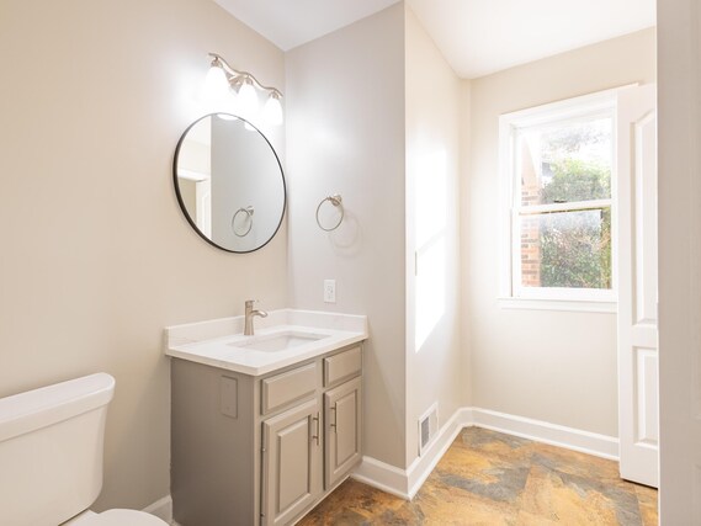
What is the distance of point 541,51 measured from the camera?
2.58 m

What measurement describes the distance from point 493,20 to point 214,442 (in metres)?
2.68

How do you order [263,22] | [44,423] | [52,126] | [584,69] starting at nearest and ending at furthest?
[44,423] → [52,126] → [263,22] → [584,69]

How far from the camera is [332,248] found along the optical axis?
2251 mm

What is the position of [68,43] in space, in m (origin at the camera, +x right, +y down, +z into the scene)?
(-1.10, -0.85, 1.41)

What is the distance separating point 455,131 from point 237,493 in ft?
8.65

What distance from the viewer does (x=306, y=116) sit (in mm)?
2353

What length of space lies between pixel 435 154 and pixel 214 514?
2270 millimetres

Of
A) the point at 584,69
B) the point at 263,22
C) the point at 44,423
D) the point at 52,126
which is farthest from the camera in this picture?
the point at 584,69

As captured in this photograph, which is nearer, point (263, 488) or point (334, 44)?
point (263, 488)

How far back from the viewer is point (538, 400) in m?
2.68

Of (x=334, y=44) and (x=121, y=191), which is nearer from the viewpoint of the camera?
(x=121, y=191)

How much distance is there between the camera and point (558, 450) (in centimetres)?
252

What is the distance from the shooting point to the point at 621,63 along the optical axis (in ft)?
7.97

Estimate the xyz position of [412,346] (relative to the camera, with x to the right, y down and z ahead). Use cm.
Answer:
(34, 46, 210)

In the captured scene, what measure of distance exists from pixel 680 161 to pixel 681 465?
29.3 inches

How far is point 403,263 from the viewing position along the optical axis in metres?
2.02

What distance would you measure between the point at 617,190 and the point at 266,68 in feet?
7.15

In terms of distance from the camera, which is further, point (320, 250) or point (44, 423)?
point (320, 250)

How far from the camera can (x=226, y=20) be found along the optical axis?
2048 millimetres

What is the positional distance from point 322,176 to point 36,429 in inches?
69.1

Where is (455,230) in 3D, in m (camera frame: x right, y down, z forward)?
(0.77, -0.24, 2.84)

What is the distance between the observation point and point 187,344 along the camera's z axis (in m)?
1.80
